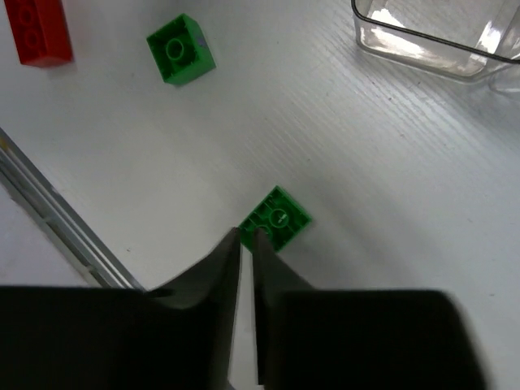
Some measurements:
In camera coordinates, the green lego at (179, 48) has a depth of 21.1 centimetres.
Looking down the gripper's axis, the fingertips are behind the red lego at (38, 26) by 16.6 centimetres.
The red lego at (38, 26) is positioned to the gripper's left.
